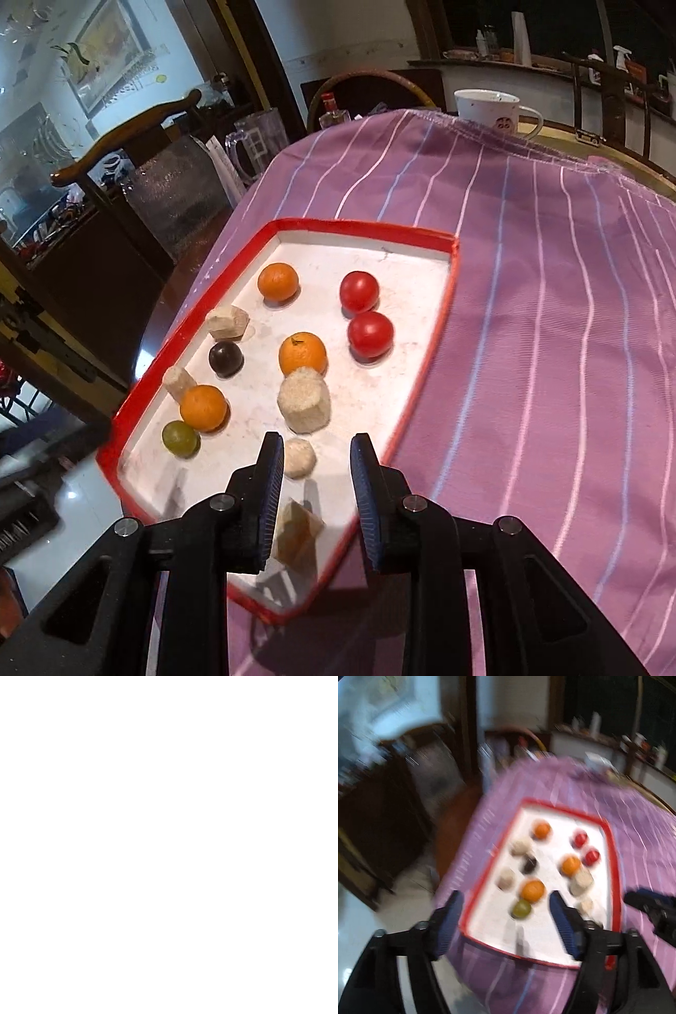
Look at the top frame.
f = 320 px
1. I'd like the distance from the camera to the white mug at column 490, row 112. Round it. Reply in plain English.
The distance from the camera to the white mug at column 490, row 112 is 0.33 metres.
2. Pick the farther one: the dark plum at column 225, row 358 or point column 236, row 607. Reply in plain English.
Between the dark plum at column 225, row 358 and point column 236, row 607, the object deeper in the scene is the dark plum at column 225, row 358.
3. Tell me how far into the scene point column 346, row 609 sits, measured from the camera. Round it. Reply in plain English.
From the viewpoint of this photo, point column 346, row 609 is 0.13 metres away.
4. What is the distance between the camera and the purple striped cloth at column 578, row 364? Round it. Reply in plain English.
The purple striped cloth at column 578, row 364 appears at a camera distance of 0.18 metres.
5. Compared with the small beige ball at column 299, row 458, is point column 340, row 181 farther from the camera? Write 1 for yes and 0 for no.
1
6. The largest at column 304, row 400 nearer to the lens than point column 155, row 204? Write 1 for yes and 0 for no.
1
